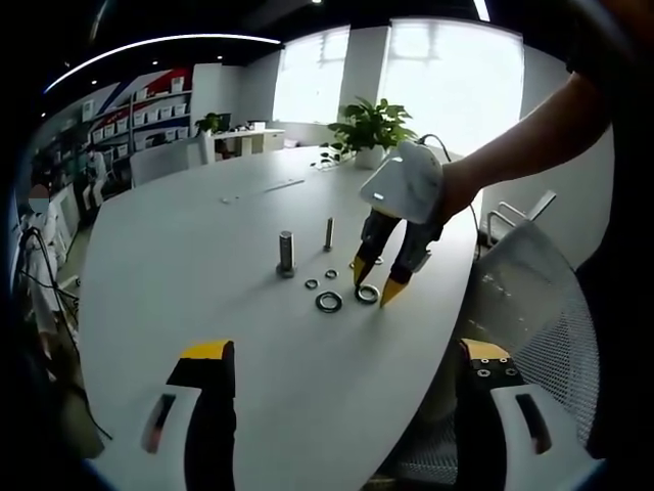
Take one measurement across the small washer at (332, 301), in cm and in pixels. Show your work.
Real size ~ 3.4 cm
Edge pixels: (316, 301), (341, 301)
Size in the image = 341 - 316 = 25 px
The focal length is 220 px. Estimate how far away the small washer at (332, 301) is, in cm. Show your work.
Distance from the camera = focal length * real size / size in the image = 220 * 3.4 / 25 = 29.9 cm
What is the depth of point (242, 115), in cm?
421.6
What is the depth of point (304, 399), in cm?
17.2
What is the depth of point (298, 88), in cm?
314.3
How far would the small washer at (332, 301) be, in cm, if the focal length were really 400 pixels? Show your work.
Distance from the camera = focal length * real size / size in the image = 400 * 3.4 / 25 = 54.4 cm
